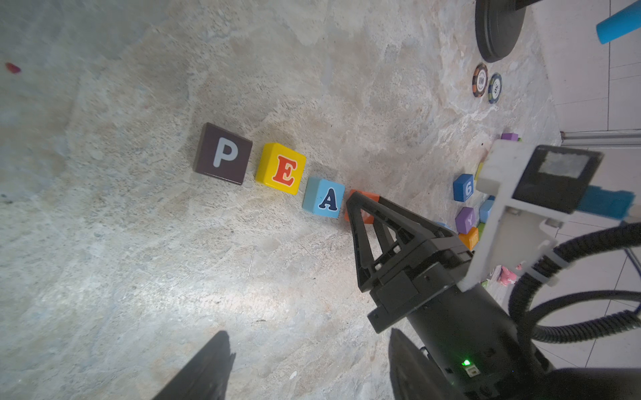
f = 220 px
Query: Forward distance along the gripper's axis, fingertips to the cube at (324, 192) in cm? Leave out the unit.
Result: 11.0
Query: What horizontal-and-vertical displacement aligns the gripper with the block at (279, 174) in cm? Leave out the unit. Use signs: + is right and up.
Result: [-2.3, +3.8]
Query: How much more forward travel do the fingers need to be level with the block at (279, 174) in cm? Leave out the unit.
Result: 9.0
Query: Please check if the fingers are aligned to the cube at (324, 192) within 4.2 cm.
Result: Yep
